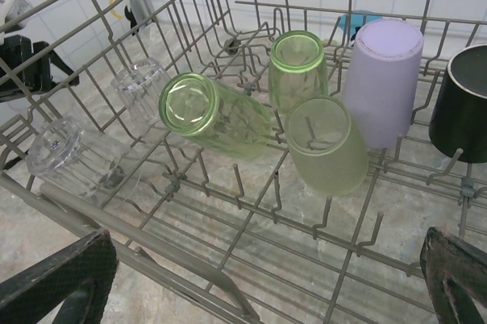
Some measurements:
Query: If the two vertical halves of the frame changed places, would the black mug be found to the right of the centre line?
Result: no
Query: In image coordinates where x increases rightward, what sign, negative or positive, does the horizontal displacement from the black mug to the lilac cup have?
Result: negative
Query: Which way, right or left, is the correct direction to pan the camera to centre the lilac cup?
Result: right
